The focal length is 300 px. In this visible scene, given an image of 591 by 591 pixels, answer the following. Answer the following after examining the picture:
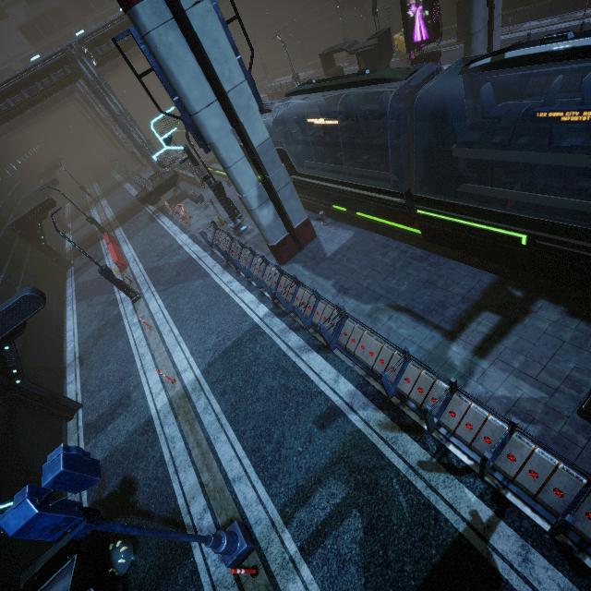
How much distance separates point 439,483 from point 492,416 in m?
1.82

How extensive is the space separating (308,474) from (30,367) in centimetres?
1372

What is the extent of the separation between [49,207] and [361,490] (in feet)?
93.7

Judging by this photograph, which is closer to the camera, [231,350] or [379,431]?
[379,431]

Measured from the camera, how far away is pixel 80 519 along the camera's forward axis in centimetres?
393

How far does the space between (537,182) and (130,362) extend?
54.3 feet

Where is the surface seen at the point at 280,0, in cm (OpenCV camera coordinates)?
(-199, -3863, 3869)

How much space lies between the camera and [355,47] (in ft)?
65.9

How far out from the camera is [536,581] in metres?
4.95

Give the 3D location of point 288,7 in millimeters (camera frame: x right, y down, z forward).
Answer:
(-902, -37477, 38500)

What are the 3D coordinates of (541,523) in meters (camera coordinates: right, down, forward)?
(4.43, 4.10, 5.32)

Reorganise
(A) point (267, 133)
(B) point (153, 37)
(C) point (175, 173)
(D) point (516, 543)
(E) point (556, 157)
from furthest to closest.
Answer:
(C) point (175, 173) > (A) point (267, 133) > (B) point (153, 37) > (E) point (556, 157) > (D) point (516, 543)

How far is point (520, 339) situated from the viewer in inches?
294

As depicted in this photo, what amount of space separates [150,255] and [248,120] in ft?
45.0

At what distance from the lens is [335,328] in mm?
9281

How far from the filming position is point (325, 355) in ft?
31.1

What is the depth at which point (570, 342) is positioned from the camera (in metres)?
6.99

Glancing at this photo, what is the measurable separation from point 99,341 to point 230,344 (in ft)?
29.3

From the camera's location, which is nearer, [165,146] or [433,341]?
[433,341]

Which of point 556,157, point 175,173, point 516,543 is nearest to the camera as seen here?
point 516,543

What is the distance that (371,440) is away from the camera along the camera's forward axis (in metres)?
7.34

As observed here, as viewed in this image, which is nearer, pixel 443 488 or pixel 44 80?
pixel 443 488

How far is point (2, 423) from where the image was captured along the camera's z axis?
32.5ft
